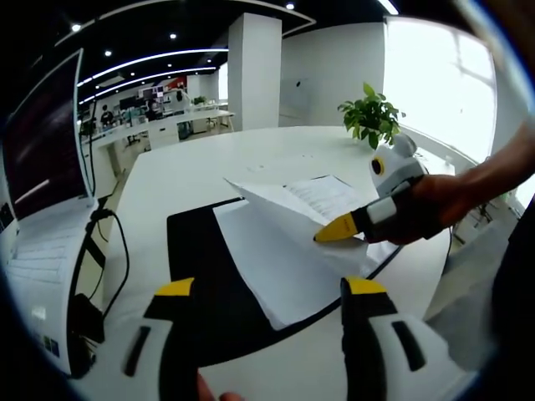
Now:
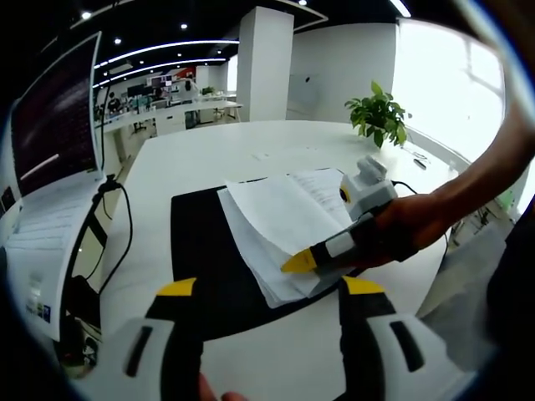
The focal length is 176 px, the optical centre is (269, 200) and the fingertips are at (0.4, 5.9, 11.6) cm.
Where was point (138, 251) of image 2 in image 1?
[138, 275]
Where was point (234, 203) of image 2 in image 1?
[231, 222]
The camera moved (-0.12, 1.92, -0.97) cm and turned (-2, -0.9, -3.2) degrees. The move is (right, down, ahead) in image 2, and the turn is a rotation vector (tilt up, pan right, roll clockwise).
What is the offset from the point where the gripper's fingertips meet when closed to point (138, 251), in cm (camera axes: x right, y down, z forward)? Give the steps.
Match in image 1: (138, 275)
Lens distortion: too large to triangulate
Estimated depth ~ 23.8 cm
Right of the camera ~ -23.1 cm
Down from the camera ~ 8.9 cm
From the fingertips = (right, down, depth) - fingertips = (-23.1, 8.9, 23.8) - (0.4, 5.9, 11.6) = (-23.5, 3.0, 12.2) cm
Between the fingers? no
